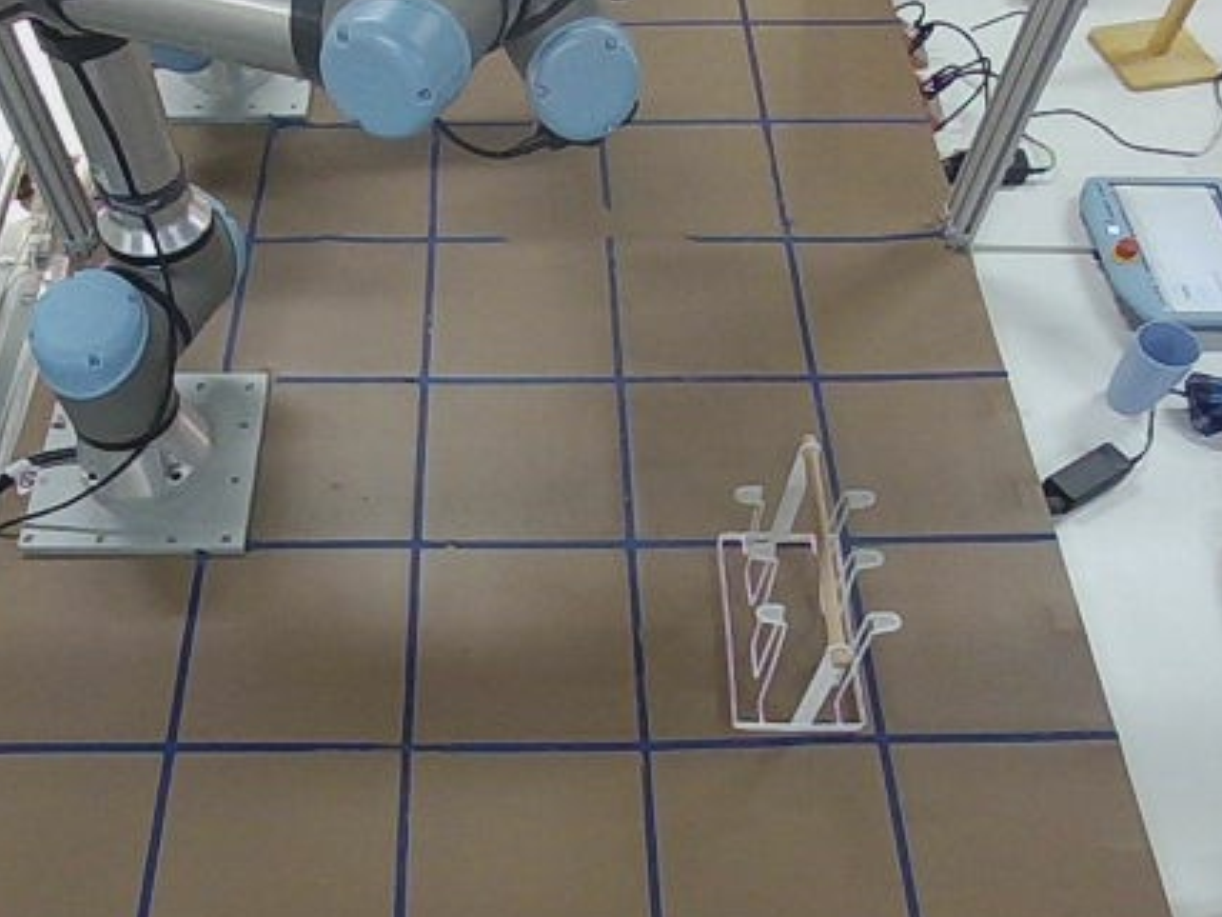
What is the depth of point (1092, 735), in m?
1.058
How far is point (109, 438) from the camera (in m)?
1.106
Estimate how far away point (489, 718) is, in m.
1.077
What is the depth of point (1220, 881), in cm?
106.1
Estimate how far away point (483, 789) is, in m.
1.037
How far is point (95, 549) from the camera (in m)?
1.176
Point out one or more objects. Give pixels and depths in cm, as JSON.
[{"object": "black power adapter", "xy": [1094, 469], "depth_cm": 129.1}, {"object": "blue plaid folded umbrella", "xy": [1214, 404], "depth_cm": 133.1}, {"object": "white wire cup rack", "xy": [798, 638], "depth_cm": 111.3}, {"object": "blue cup on desk", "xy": [1160, 352], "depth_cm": 130.2}, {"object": "wooden stand", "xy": [1143, 52], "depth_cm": 171.3}]
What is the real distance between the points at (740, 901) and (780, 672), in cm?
24.4
